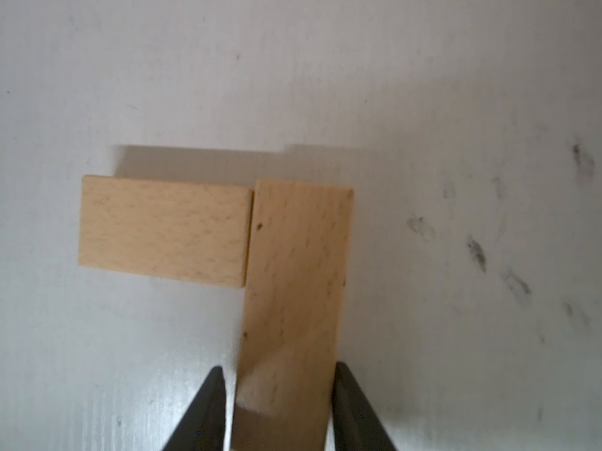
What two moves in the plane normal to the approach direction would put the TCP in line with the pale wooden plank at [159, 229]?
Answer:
Left 3.5 cm; up 4.5 cm
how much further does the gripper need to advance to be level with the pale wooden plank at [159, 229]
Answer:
About 1.7 cm
